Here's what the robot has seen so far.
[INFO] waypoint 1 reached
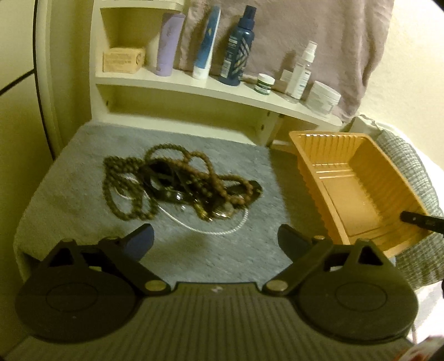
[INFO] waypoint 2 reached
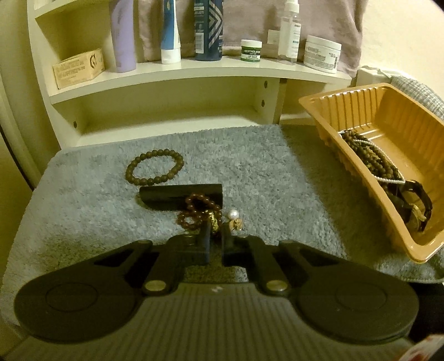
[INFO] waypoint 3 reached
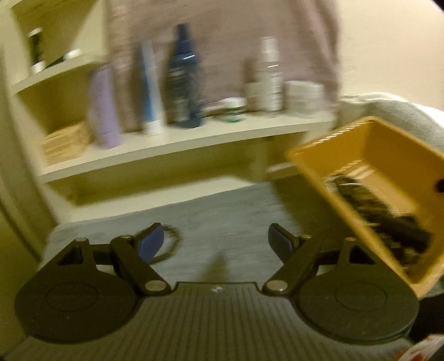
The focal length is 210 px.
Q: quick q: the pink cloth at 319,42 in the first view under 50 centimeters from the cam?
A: yep
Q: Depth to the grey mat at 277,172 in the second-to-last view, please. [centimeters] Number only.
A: 23.0
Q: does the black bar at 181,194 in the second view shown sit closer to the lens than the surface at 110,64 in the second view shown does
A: yep
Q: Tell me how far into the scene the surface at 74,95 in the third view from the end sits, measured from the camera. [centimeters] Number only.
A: 35.8
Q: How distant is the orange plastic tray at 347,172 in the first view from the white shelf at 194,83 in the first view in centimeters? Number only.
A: 33.9
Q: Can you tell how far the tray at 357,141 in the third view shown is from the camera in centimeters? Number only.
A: 30.2
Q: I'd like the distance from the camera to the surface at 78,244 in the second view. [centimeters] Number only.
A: 15.2
